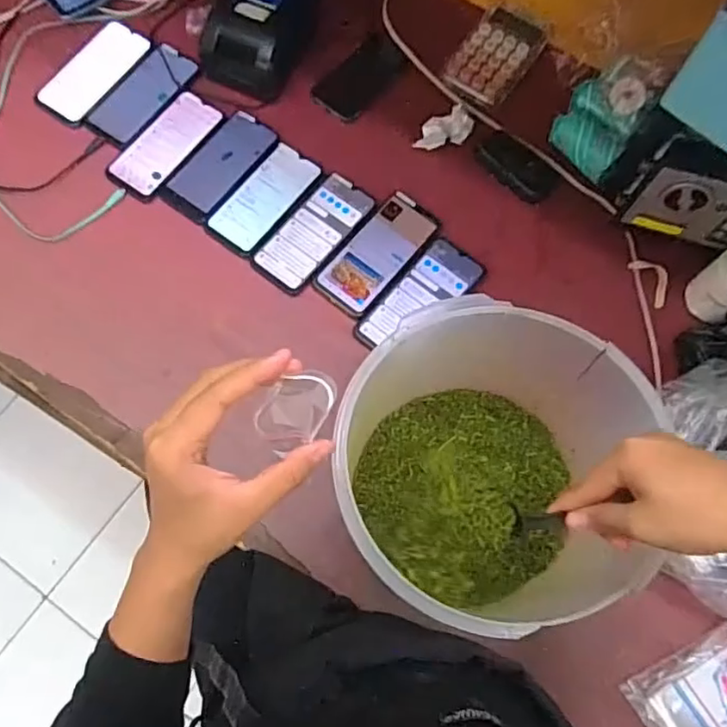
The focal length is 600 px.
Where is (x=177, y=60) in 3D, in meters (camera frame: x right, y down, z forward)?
(-0.260, -0.411, 0.861)

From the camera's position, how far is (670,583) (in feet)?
2.068

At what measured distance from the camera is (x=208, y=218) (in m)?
0.775

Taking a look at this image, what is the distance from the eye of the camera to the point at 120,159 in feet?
2.606

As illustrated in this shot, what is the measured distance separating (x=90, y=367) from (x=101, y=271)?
4.80 inches

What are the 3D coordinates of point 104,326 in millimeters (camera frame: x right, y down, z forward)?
(-318, -41, 721)

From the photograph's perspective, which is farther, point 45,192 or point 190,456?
point 45,192

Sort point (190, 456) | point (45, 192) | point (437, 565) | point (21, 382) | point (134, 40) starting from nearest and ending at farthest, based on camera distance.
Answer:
1. point (190, 456)
2. point (437, 565)
3. point (21, 382)
4. point (45, 192)
5. point (134, 40)

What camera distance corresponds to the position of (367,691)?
0.390 m

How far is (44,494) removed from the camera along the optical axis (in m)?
1.428

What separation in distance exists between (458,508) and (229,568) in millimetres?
270

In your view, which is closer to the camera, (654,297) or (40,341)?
(40,341)

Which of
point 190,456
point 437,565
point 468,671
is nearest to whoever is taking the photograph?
point 190,456

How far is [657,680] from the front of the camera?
60.2 cm

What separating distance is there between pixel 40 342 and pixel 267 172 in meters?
0.358

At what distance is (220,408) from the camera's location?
0.321m

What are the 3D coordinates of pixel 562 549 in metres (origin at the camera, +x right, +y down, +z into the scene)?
(0.189, 0.183, 0.574)

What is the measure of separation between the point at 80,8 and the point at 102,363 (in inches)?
20.62

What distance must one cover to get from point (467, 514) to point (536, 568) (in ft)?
0.591

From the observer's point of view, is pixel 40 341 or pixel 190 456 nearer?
pixel 190 456

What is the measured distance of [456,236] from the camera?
0.780 m

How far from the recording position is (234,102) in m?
0.844

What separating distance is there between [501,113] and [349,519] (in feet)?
2.092
